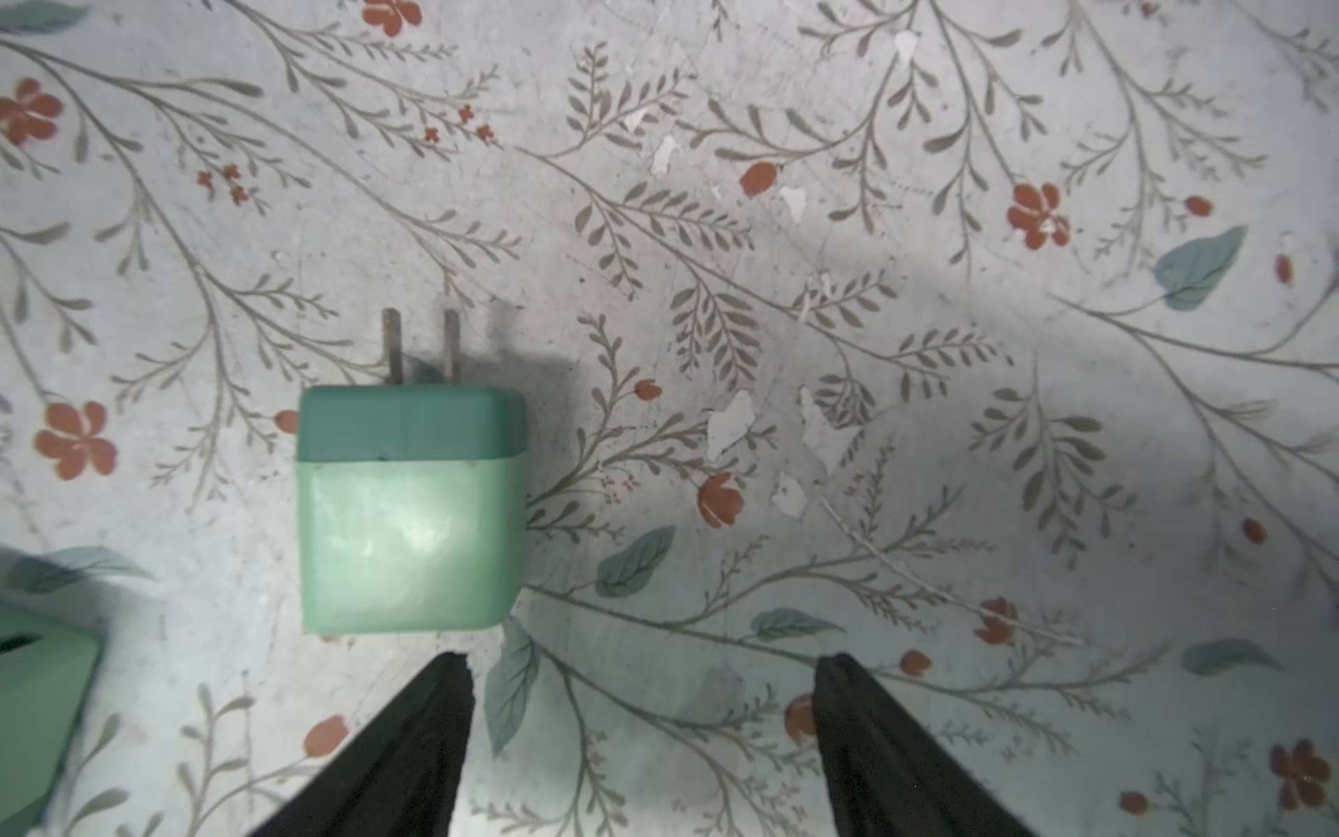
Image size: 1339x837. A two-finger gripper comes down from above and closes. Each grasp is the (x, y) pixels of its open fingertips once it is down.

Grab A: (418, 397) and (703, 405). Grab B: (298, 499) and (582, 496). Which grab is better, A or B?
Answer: B

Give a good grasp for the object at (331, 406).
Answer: [[414, 648], [463, 350]]

